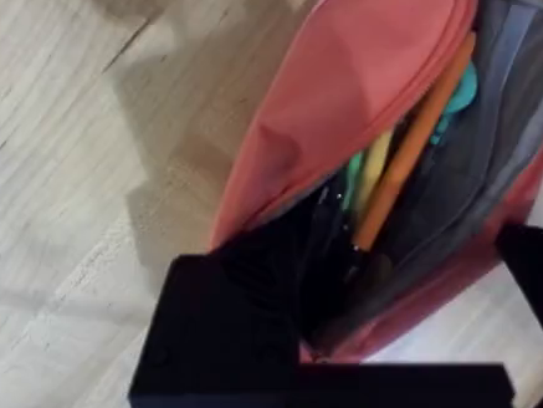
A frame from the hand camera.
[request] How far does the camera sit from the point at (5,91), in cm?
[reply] About 19.4 centimeters.
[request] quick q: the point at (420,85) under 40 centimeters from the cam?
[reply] Yep.
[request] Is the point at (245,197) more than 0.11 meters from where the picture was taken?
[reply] Yep.
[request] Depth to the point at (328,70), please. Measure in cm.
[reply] About 17.9 centimeters.
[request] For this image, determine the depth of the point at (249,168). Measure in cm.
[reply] About 19.3 centimeters.
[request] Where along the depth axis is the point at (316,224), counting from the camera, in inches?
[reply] About 8.8 inches.
